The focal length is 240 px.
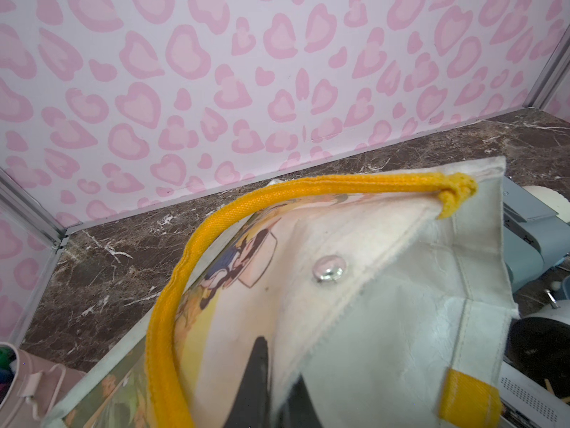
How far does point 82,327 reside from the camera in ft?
1.157

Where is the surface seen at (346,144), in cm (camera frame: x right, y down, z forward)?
(14.8, -15.8, 59.3)

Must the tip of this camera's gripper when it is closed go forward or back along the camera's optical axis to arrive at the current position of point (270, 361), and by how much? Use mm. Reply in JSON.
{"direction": "back", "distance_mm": 17}

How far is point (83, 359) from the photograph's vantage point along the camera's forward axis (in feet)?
1.060

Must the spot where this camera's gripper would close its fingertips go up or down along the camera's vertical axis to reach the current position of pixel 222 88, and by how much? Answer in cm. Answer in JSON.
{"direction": "up", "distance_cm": 26.7}

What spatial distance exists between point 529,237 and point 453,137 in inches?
14.26

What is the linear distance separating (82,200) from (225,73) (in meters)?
0.403

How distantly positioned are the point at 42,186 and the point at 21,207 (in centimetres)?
5.4

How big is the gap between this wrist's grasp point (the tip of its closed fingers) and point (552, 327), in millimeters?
310

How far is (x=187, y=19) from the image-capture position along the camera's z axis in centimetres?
36.2

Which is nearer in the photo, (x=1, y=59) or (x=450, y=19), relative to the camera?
(x=1, y=59)

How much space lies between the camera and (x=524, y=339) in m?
0.273

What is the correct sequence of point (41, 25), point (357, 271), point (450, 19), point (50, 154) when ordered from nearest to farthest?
point (357, 271) → point (41, 25) → point (50, 154) → point (450, 19)

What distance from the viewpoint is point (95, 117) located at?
0.407 meters

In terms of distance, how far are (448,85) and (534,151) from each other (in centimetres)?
21.0

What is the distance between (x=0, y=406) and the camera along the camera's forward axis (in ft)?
0.635

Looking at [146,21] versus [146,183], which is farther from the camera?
[146,183]

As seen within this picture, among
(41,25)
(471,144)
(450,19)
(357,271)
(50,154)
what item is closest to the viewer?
(357,271)

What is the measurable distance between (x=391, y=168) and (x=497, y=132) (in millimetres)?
266

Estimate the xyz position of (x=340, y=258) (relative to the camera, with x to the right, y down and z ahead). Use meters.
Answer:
(0.019, 0.014, 0.084)

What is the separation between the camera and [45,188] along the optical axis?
0.462 meters

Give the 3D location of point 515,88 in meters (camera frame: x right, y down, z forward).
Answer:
(0.566, -0.289, 0.620)

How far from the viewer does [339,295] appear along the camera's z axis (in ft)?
0.251

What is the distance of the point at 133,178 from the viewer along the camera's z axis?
1.631 feet

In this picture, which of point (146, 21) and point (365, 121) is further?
point (365, 121)

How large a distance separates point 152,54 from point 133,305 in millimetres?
379

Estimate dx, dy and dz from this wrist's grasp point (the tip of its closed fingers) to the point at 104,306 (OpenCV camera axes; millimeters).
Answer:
(-288, 90, 278)
